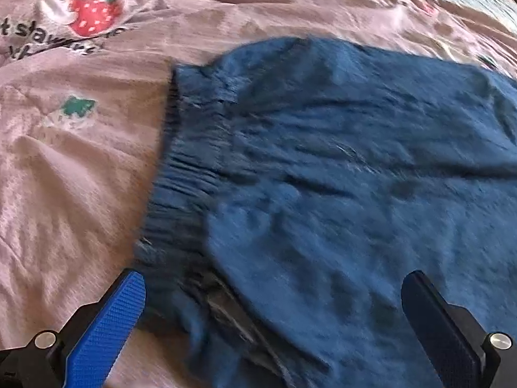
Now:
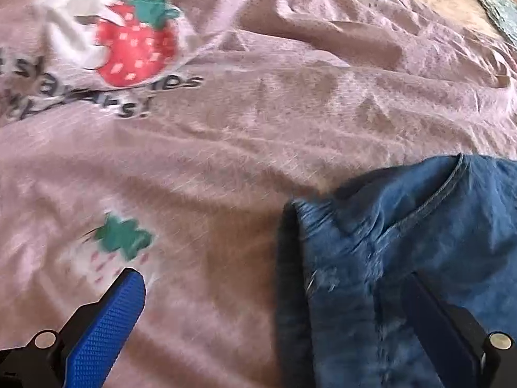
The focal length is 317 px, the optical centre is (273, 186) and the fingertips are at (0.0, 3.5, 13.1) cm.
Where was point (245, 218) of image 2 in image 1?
[153, 87]
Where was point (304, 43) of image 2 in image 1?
[214, 0]
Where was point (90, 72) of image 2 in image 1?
[65, 26]
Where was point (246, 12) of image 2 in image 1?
out of view
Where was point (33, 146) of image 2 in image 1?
[27, 73]
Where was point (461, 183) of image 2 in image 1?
[303, 50]
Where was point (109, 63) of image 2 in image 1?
[77, 21]
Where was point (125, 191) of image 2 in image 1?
[82, 86]
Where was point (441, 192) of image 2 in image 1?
[285, 54]
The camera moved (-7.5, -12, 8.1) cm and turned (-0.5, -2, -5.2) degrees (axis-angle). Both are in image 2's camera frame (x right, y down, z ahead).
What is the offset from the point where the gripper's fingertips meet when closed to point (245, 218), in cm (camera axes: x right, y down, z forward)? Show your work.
In image 1: (153, 87)
Lens distortion: too large to triangulate
Depth by eye ≈ 18.3 cm
Right of the camera = (x - centre x) · depth / focal length = (245 - 273) · 18.3 / 317 = -1.6 cm
Down from the camera = (y - centre y) · depth / focal length = (218 - 186) · 18.3 / 317 = 1.8 cm
From the fingertips = (right, down, depth) - fingertips = (-1.6, 1.8, 18.3) - (0.0, 3.5, 13.1) = (-1.6, -1.7, 5.2) cm
Between the fingers? no
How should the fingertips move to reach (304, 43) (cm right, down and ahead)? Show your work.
In image 1: (214, 0)
Lens distortion: too large to triangulate
Depth by eye ≈ 28.3 cm
Right of the camera ≈ 2.9 cm
Down from the camera ≈ -13.8 cm
From the fingertips = (right, down, depth) - fingertips = (2.9, -13.8, 28.3) - (0.0, 3.5, 13.1) = (2.9, -17.3, 15.2) cm
Between the fingers? no
